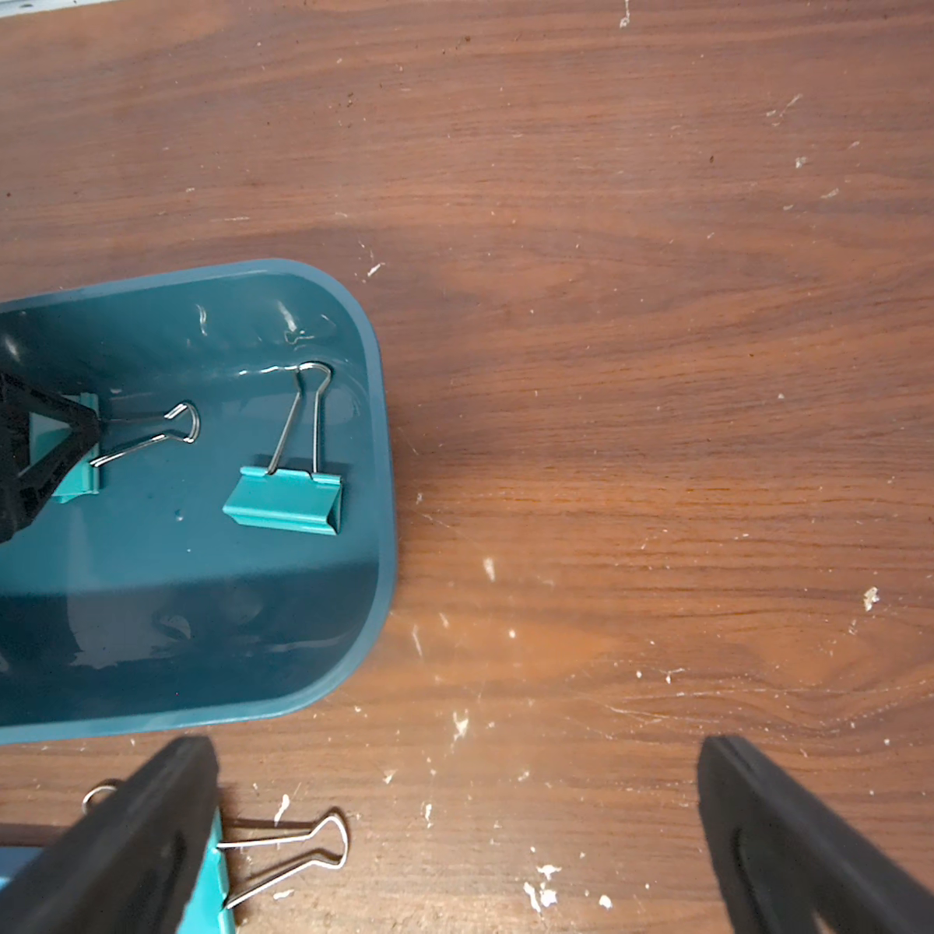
Which way is the teal binder clip at (x=289, y=500) from the gripper, left or right?

left

Checking: how far is the teal binder clip at (x=289, y=500) from my camera right now?

252 millimeters

